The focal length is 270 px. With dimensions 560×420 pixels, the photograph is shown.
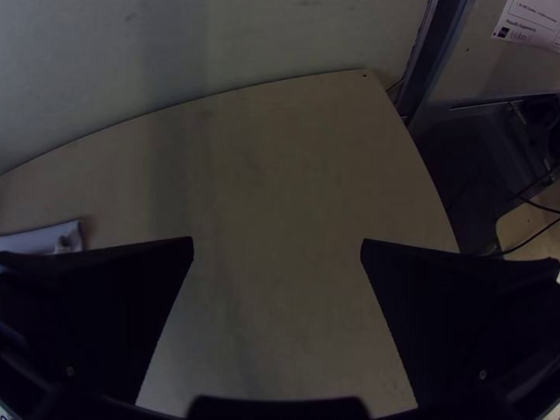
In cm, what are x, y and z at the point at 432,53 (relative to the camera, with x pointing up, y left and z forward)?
(31.5, -32.3, 41.8)

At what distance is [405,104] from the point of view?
57.4 cm

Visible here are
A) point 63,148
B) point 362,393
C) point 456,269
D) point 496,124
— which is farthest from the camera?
point 496,124

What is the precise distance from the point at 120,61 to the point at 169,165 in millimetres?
193

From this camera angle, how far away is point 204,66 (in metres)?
0.379

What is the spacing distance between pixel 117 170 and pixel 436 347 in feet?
1.510

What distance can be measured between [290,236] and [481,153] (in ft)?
5.415

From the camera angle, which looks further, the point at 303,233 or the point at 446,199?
the point at 446,199

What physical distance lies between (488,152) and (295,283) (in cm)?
173.7

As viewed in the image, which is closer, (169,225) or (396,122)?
(169,225)

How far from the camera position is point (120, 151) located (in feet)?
1.294

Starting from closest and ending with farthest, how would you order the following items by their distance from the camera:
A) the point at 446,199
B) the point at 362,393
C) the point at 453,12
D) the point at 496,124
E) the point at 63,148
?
the point at 362,393 < the point at 453,12 < the point at 63,148 < the point at 446,199 < the point at 496,124

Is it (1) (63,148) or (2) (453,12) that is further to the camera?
(1) (63,148)

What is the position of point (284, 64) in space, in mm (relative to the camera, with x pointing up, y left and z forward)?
(248, -8, 412)

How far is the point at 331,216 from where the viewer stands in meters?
0.345

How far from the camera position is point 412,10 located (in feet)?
1.067

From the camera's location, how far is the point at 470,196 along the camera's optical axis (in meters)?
1.250

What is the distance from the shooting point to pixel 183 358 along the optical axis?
28.9 centimetres

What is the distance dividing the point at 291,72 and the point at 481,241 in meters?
1.378

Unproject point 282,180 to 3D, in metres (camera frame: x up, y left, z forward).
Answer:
(0.041, -0.004, 0.365)

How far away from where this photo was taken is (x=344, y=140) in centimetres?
38.2

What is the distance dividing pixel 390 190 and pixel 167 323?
1.149 feet

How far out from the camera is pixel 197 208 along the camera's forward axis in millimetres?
356
